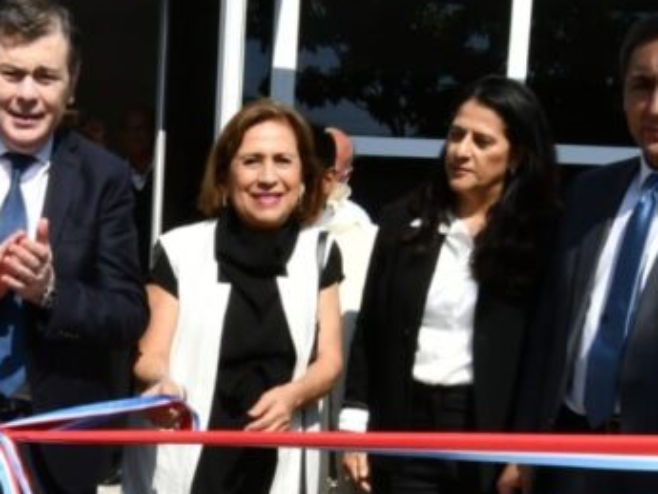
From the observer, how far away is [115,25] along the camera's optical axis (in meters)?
13.1

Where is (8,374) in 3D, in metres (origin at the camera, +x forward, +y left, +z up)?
(2.81, 0.79, -0.31)

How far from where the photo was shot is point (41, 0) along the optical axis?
278 cm

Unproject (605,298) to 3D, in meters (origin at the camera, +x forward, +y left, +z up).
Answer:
(3.01, -0.65, -0.13)

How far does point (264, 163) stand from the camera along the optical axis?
127 inches

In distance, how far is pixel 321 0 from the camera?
6881 millimetres

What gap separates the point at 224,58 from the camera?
245 inches

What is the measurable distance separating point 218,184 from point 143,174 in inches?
172

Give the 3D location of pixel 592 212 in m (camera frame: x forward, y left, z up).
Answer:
(3.14, -0.64, 0.08)

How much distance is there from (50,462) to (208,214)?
986mm

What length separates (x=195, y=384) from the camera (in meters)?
3.26

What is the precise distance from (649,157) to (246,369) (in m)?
1.13

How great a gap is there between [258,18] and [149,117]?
6.50 ft

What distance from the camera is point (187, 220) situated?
21.9ft

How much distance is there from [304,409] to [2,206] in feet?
3.49

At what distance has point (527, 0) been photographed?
23.5 ft

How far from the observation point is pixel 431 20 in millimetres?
7047

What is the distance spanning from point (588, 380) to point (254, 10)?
4.20 m
